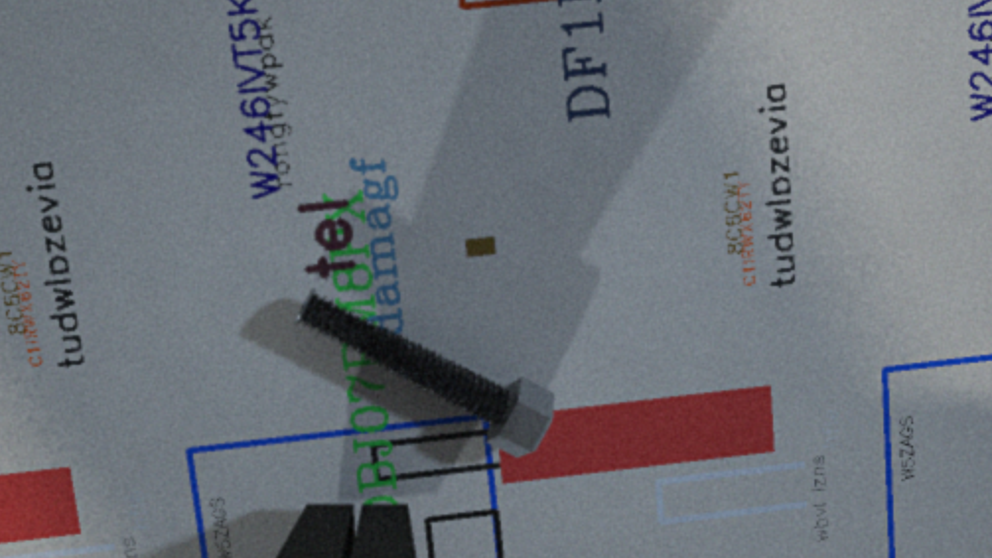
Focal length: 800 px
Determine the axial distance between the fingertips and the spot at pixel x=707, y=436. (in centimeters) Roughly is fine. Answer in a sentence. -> In the pointing direction, the distance still to close between the jaws and the spot at pixel x=707, y=436 is 1 cm.
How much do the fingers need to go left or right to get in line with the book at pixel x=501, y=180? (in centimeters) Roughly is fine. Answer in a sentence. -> With respect to the gripper tips, the lateral displacement of the book at pixel x=501, y=180 is 2 cm to the right.
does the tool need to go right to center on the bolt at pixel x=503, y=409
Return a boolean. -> true
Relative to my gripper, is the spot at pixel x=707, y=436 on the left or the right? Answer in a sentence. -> Horizontally, the spot at pixel x=707, y=436 is offset from the gripper to the right.
